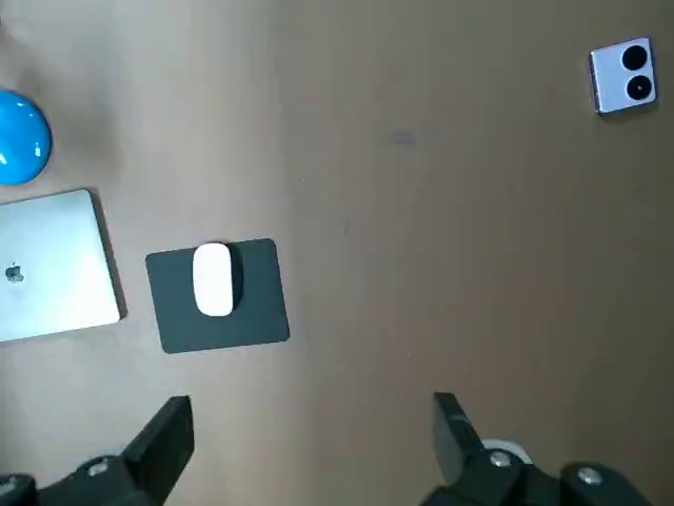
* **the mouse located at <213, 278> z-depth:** 612 millimetres
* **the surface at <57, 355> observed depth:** 663 millimetres
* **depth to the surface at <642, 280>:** 593 millimetres
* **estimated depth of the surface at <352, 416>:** 648 millimetres
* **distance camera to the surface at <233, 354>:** 645 millimetres
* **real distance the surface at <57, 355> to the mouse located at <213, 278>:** 306 millimetres
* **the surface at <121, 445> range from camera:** 679 millimetres
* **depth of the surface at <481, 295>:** 610 millimetres
